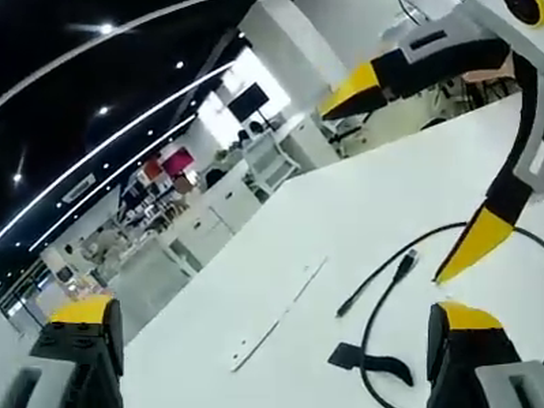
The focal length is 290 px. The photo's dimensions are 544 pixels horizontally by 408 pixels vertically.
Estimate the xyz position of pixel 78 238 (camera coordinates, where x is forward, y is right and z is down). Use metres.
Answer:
(5.132, -4.103, 0.856)

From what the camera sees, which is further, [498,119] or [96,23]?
[96,23]

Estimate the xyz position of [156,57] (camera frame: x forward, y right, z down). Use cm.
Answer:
(364.9, -174.7, -213.1)

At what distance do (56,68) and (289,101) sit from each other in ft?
11.42

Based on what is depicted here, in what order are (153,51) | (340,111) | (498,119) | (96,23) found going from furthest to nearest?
(153,51), (96,23), (498,119), (340,111)

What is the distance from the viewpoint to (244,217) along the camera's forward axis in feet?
8.81

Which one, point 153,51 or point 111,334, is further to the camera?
point 153,51

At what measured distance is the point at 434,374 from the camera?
0.07 meters

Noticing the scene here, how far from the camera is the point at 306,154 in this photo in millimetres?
3122

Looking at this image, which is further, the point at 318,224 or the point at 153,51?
the point at 153,51

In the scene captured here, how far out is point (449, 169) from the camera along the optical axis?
49.4 cm

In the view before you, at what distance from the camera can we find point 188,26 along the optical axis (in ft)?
11.40

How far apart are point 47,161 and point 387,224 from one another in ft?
16.37

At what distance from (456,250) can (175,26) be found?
4229 mm

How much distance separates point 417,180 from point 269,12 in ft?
13.38

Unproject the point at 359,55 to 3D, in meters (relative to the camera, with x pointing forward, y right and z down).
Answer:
(4.191, 1.478, -2.439)

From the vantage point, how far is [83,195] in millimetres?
4884

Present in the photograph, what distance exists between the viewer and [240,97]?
4.04m

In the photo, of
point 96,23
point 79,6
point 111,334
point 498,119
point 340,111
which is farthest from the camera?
point 96,23

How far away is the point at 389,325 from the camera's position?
1.091 ft

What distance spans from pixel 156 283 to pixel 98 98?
299.3cm

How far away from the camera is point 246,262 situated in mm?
839

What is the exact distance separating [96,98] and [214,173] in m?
2.12
